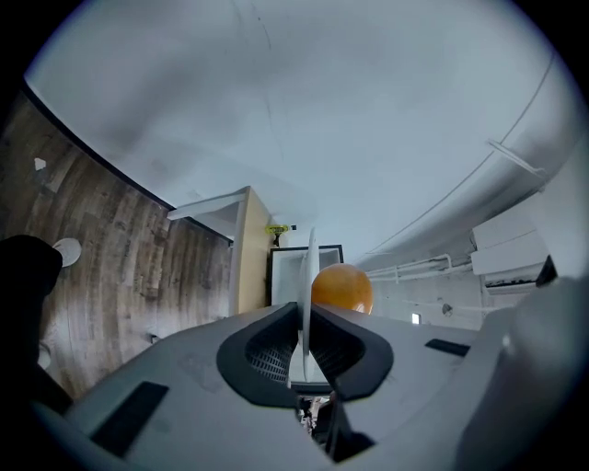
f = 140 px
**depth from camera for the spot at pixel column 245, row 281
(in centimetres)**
57.6 cm

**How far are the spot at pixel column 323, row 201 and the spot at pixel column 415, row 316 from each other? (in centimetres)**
258.7 cm

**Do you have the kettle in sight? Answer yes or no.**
no

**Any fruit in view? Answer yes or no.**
yes

